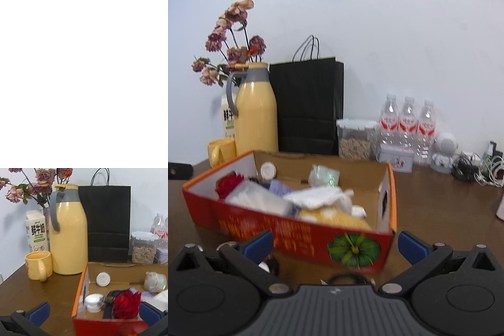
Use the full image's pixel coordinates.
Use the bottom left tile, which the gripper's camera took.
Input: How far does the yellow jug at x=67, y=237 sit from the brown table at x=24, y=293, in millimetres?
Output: Roughly 219 mm.
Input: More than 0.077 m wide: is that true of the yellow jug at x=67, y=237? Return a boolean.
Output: True
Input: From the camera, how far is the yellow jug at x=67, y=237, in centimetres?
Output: It's roughly 43.2 cm from the lens.
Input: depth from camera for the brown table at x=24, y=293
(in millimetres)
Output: It's 375 mm away.
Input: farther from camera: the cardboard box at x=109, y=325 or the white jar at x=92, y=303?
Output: That would be the white jar.
